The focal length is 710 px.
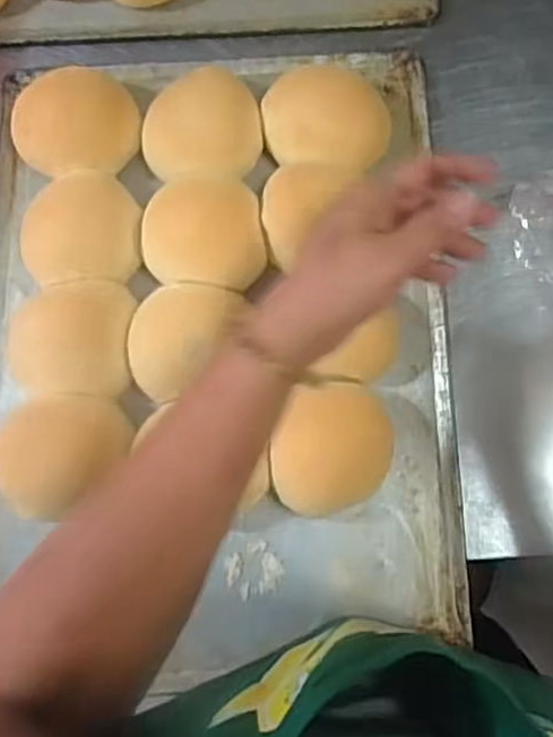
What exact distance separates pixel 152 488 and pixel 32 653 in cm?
7.6

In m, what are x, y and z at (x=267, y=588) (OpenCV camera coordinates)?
(-0.004, 0.142, 0.494)

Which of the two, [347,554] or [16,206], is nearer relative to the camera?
[347,554]

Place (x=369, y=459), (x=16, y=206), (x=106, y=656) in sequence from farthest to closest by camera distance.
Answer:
(x=16, y=206), (x=369, y=459), (x=106, y=656)

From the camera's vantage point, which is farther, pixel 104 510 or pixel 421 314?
pixel 421 314

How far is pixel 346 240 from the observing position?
0.34m

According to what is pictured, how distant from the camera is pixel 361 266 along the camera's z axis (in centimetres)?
33.7

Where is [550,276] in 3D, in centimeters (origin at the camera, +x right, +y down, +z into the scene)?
(20.3, -6.8, 50.7)

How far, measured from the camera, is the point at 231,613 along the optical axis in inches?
19.31

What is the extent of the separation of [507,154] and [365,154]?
11.4 cm

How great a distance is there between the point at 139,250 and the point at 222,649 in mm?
271

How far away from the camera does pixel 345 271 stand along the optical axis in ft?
1.10

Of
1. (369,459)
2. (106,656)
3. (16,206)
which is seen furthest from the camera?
(16,206)

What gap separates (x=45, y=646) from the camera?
0.31 m

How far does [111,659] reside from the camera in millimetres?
325

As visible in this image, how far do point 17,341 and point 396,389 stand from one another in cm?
25.9

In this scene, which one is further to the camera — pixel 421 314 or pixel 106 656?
pixel 421 314

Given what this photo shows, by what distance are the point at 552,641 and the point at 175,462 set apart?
3.344ft

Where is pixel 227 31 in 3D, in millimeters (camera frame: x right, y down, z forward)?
(-39, -273, 557)

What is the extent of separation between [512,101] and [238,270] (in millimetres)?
260

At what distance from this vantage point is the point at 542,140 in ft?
1.70

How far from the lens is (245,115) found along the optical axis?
0.51 m

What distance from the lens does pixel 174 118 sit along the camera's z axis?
0.51m
